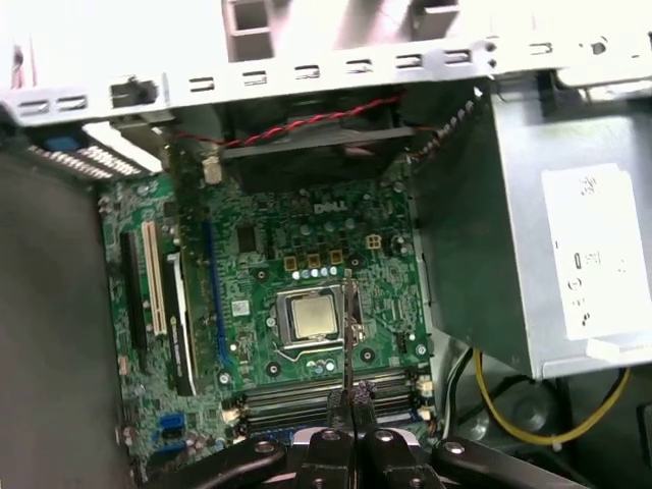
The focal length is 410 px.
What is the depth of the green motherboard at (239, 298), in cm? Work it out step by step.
Physical size ~ 24.5 cm
Edge pixels: (112, 311), (419, 280)
Size in pixels = sqrt((419 - 112)**2 + (311 - 280)**2) = 309 px
Distance from the camera = focal length * physical size / size in pixels = 410 * 24.5 / 309 = 32.5 cm
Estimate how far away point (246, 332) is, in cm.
31.9
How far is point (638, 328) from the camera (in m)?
0.19
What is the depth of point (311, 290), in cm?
31.9
